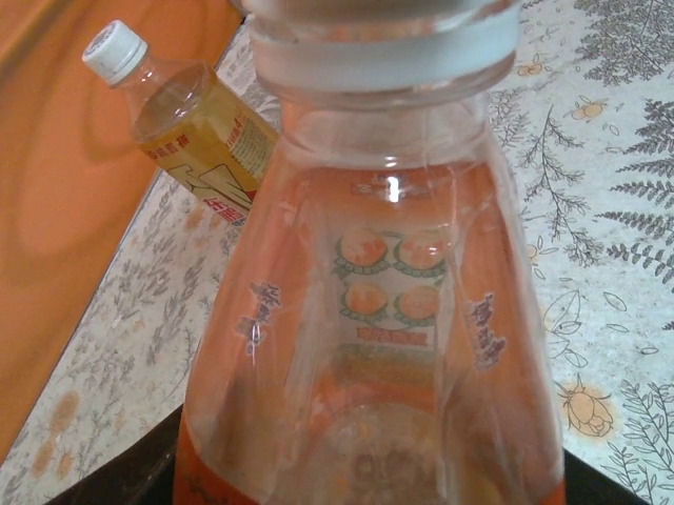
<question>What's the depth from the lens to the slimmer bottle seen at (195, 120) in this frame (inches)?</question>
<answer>About 9.0 in.</answer>
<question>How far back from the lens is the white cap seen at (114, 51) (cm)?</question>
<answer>About 20.9 cm.</answer>
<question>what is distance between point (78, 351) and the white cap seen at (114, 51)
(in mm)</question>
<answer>About 342 mm.</answer>
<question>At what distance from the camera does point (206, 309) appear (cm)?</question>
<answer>About 35.4 cm.</answer>
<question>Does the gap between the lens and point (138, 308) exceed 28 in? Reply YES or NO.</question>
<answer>NO.</answer>
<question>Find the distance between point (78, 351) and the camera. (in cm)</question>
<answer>About 42.9 cm.</answer>
